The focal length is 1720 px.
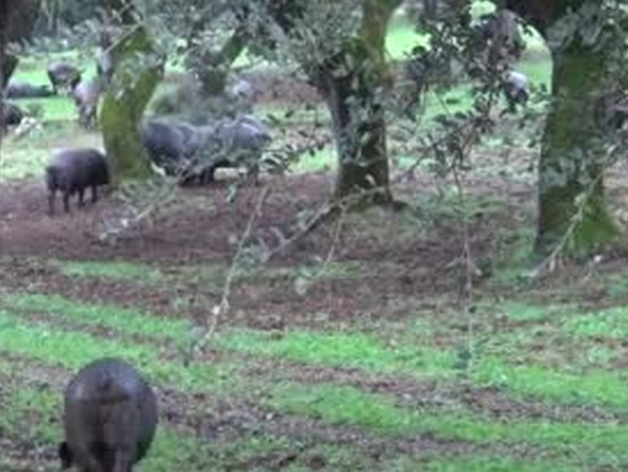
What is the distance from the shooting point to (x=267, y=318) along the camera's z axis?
16378mm

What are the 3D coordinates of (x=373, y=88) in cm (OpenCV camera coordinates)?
(17, -43, 500)

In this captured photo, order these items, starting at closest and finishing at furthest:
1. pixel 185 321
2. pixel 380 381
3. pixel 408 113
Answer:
pixel 408 113 → pixel 380 381 → pixel 185 321

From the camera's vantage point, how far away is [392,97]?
4.44 m

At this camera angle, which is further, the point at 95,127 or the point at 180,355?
the point at 95,127

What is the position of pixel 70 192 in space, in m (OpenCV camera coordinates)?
(-3.57, -0.64, 25.27)

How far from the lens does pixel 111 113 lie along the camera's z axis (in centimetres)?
2609

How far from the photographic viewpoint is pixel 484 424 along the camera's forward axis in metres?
11.4

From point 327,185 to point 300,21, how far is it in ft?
67.2

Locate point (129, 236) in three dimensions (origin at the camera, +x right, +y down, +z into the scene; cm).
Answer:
(-232, 0, 2173)

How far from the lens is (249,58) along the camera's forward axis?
5.38 meters

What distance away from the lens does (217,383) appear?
13.2 metres

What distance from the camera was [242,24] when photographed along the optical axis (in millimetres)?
5247

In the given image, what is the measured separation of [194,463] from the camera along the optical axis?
10299mm

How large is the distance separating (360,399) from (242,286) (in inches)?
229

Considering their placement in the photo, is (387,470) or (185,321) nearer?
(387,470)

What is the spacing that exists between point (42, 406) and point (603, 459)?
4067 mm

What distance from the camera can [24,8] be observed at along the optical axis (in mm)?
8865

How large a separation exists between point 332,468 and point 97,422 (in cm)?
184

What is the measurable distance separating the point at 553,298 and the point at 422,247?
12.4 ft

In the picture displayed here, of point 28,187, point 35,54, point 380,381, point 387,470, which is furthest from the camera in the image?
point 28,187

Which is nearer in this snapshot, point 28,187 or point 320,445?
point 320,445

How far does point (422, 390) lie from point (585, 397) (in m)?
1.28
